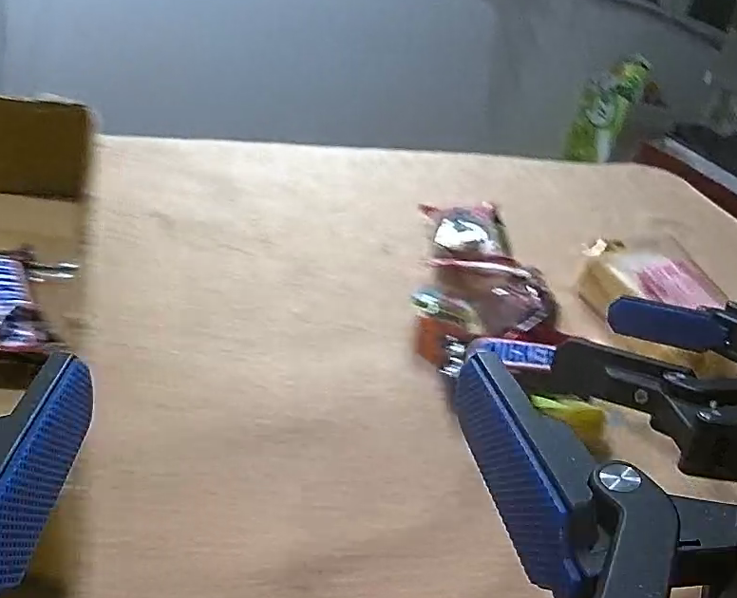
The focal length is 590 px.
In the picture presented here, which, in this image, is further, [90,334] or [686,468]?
[90,334]

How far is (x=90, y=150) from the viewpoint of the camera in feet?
0.904

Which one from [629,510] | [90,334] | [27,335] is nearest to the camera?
[629,510]

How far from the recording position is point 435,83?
95.8 cm

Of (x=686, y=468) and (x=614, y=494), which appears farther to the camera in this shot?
(x=686, y=468)

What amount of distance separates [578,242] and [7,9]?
29.78 inches

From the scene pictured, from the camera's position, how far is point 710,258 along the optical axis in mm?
497

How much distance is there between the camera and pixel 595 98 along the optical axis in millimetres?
1102

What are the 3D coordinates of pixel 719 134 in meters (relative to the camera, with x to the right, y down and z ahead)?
(0.902, -0.365, 1.242)

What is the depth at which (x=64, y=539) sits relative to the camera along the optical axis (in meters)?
0.167

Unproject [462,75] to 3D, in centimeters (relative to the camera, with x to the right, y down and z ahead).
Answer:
(17.6, -38.7, 97.2)

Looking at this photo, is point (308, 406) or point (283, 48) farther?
point (283, 48)

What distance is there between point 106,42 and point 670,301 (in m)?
0.756

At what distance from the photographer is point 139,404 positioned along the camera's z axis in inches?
8.82

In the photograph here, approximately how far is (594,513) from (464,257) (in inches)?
10.68

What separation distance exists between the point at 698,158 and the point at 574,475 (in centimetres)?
121.1

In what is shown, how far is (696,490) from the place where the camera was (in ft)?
0.839

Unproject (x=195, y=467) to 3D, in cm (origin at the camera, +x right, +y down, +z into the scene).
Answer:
(-6.3, 6.6, 20.9)

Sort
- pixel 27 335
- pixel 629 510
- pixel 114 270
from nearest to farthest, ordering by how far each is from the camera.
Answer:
pixel 629 510, pixel 27 335, pixel 114 270

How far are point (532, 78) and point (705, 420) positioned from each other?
102.4 cm

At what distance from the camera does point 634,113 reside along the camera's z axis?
1.065 m

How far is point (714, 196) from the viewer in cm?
97.8

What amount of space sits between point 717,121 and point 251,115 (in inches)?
48.68
